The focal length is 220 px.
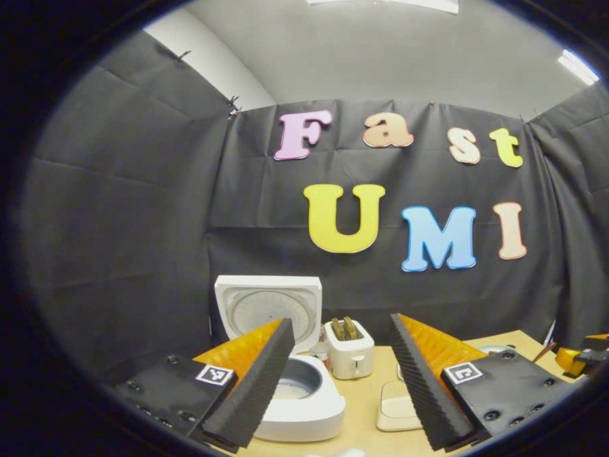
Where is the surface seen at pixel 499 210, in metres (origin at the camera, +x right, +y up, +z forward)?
(0.957, 0.102, 0.731)

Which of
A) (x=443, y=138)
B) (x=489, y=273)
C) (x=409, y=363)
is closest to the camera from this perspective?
(x=409, y=363)

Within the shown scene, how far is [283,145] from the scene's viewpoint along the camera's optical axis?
112.2 cm

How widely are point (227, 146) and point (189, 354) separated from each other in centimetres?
135.2

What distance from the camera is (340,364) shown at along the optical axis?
557 millimetres

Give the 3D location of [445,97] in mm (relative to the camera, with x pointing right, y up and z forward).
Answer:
(1835, 2091, 1923)

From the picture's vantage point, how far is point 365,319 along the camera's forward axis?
0.89 metres

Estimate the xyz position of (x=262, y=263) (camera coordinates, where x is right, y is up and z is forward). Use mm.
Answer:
(-214, -194, 1044)

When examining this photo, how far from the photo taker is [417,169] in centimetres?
90.1

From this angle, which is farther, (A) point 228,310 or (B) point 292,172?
(B) point 292,172

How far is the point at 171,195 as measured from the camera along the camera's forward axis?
888 mm

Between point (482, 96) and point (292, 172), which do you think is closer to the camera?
point (292, 172)

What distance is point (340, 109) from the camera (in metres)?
1.08

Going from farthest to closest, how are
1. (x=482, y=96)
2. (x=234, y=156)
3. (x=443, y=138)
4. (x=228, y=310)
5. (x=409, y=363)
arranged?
(x=482, y=96) > (x=234, y=156) > (x=443, y=138) > (x=228, y=310) > (x=409, y=363)

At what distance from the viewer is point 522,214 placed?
26.78 inches

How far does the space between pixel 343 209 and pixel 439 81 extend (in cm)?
259.5

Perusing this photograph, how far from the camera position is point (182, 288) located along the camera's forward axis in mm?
885

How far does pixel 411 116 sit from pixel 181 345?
1.81m

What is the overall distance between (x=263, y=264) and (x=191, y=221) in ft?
1.49

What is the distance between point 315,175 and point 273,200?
25.5cm

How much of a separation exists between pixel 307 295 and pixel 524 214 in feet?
3.91

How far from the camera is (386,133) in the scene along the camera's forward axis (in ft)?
3.17

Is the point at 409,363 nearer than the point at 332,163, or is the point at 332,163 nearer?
the point at 409,363
